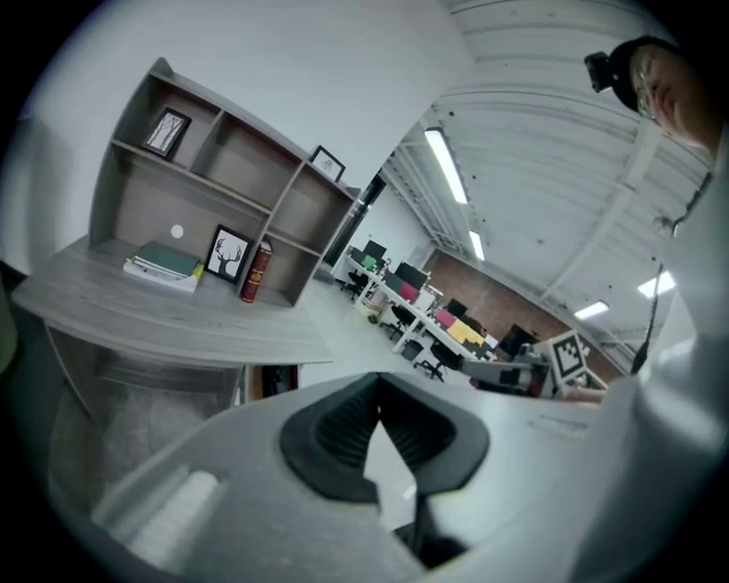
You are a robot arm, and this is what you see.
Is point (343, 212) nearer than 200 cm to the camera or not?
Yes.
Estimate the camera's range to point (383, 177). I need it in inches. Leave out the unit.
147.7
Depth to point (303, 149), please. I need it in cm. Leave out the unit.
55.4
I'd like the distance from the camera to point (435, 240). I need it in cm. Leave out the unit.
549.1
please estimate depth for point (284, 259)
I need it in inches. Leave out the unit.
30.4
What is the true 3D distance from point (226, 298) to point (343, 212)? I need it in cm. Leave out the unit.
59.0
